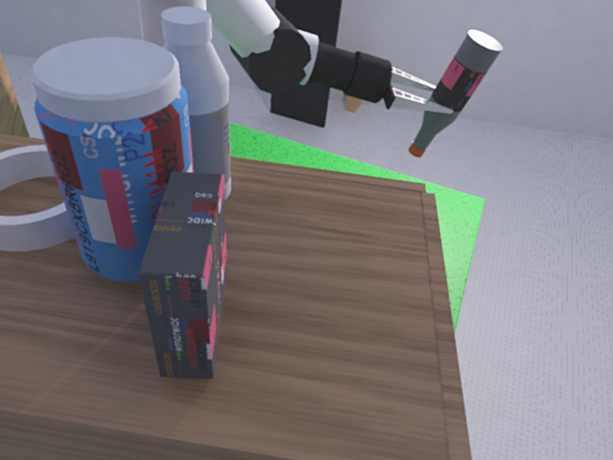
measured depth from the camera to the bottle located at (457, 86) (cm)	80.0
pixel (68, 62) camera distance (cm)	23.9
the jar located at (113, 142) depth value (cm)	23.1
